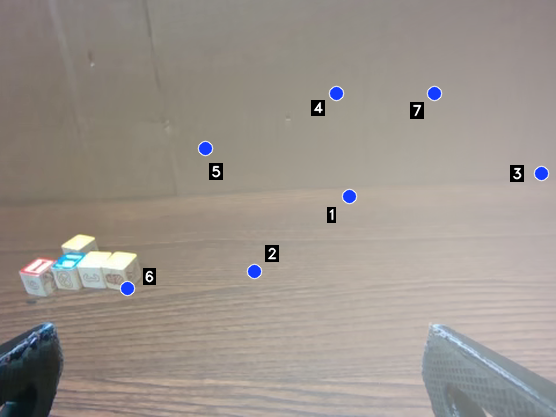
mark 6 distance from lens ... 404 millimetres.
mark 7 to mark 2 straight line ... 374 millimetres.
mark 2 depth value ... 430 millimetres.
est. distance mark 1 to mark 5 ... 241 millimetres.
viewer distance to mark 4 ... 565 millimetres.
